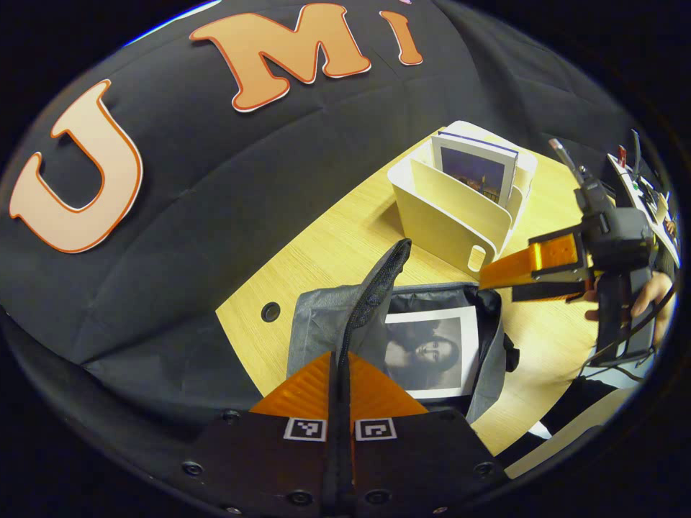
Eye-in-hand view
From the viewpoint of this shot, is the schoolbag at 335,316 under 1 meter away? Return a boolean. true
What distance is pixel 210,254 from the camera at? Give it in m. 0.474 meters
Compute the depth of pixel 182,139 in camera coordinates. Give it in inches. 10.5 inches
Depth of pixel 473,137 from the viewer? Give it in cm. 46.1 centimeters
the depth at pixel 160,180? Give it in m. 0.285 meters
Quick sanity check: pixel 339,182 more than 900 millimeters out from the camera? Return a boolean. false
